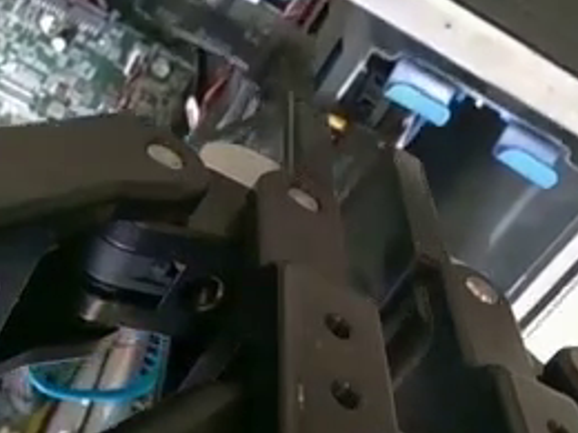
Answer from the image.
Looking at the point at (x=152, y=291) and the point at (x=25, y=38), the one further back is the point at (x=25, y=38).
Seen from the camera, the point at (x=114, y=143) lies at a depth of 4.4 inches.
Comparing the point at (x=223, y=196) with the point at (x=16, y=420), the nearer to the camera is the point at (x=223, y=196).
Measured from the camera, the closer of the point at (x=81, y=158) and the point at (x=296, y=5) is the point at (x=81, y=158).
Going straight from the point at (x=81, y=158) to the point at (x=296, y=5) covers 6.4 inches.
